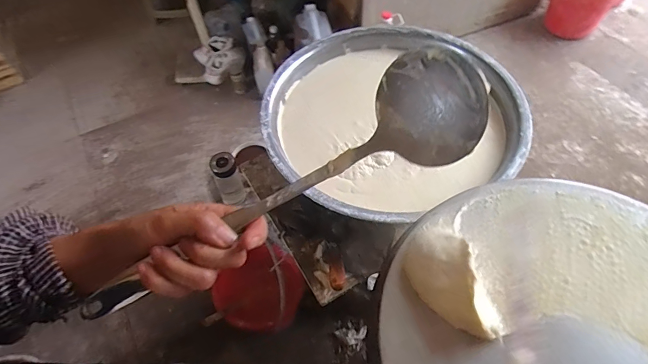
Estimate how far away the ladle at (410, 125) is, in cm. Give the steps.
Opposite edges: (89, 318), (444, 45)
Real size: about 36.0 cm
Size in the image = sqrt((444 - 89)^2 + (318 - 45)^2) = 448 px
Focal length: about 390 px
Distance from the camera = focal length * real size / size in the image = 390 * 36.0 / 448 = 31.3 cm
